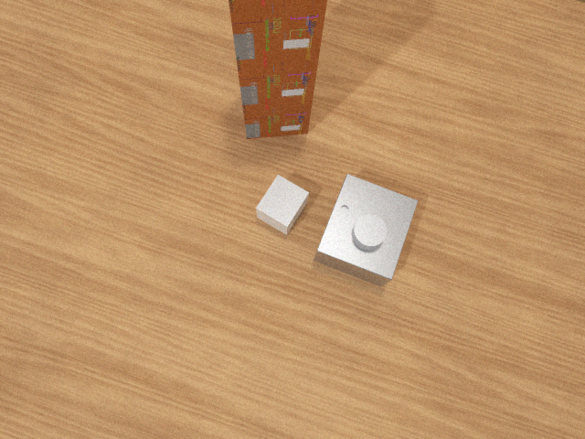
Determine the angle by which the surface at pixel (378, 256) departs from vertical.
about 90°

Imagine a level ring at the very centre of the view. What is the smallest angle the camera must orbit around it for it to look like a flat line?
about 74°

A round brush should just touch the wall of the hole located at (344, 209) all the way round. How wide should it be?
about 7 millimeters

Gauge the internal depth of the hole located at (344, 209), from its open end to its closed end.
about 3 millimeters

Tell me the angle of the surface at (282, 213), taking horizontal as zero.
about 0°

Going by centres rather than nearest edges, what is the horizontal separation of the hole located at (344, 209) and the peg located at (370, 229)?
about 27 millimeters

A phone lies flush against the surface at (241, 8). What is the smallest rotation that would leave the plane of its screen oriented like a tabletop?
about 90°

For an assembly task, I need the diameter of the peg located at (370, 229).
about 25 millimeters

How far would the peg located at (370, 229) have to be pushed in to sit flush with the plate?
about 13 millimeters

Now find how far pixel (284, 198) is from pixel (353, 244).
about 68 millimeters

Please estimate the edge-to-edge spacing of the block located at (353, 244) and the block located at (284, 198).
about 23 millimeters

